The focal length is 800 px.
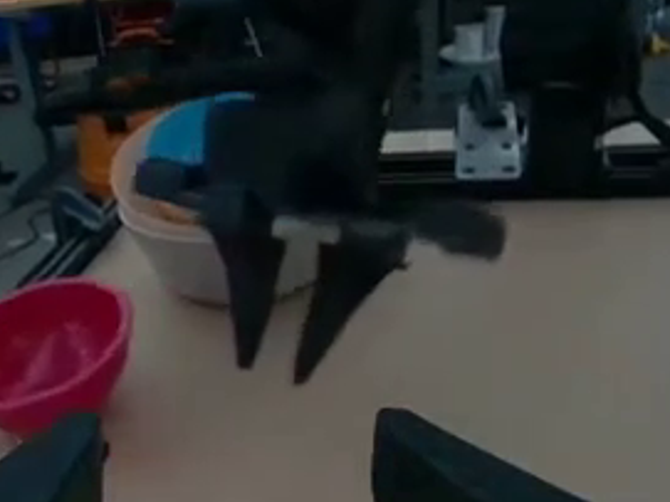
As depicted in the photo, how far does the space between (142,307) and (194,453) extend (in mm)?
170

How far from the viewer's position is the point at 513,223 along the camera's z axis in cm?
63.9

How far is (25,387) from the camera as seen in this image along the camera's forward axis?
0.468 m

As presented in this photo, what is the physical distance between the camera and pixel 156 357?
1.653ft

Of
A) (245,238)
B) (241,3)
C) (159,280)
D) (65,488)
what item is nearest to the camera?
(65,488)

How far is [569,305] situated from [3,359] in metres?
0.356

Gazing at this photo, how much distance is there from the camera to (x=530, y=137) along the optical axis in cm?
66.5

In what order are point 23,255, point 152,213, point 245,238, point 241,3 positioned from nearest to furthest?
point 241,3, point 245,238, point 152,213, point 23,255

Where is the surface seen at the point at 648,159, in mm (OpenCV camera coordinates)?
(237, -69, 684)

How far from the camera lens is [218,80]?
1.098ft

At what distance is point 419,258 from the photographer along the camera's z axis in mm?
597

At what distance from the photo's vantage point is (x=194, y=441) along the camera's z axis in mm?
426

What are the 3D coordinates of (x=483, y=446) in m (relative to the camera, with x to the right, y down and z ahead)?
(0.072, 0.099, 0.418)

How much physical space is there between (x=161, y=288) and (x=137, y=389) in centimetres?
12.7

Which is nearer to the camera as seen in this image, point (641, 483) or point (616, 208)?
point (641, 483)

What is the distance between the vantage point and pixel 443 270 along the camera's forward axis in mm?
581

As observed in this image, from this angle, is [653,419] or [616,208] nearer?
[653,419]

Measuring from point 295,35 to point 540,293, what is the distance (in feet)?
0.920

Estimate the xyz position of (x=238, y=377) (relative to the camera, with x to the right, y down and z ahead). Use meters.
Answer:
(-0.059, 0.076, 0.479)

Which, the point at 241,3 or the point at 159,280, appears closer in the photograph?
the point at 241,3

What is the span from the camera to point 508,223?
0.639 metres

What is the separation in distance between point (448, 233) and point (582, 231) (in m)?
0.295

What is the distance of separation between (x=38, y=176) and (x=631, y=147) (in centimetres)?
286.5
